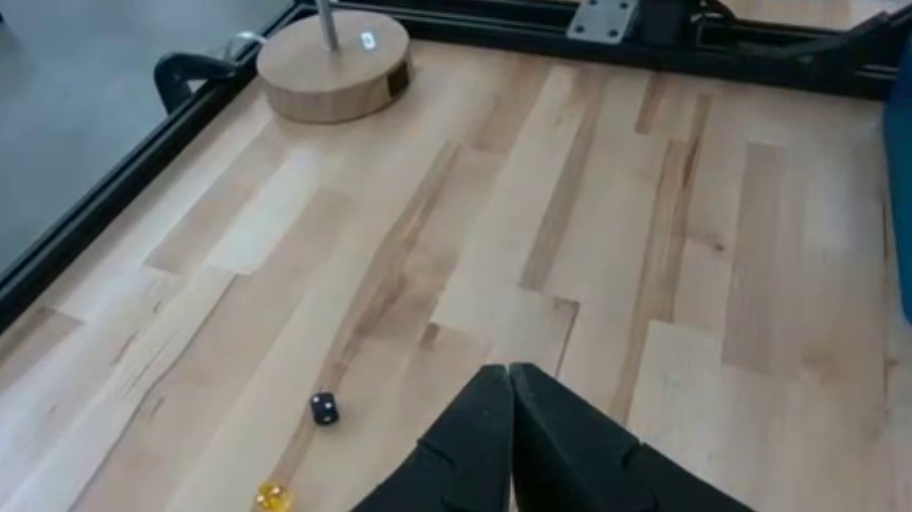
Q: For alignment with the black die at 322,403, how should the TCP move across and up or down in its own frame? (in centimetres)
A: left 8.4 cm, down 13.4 cm
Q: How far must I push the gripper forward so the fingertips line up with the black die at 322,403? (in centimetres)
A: 21.4 cm
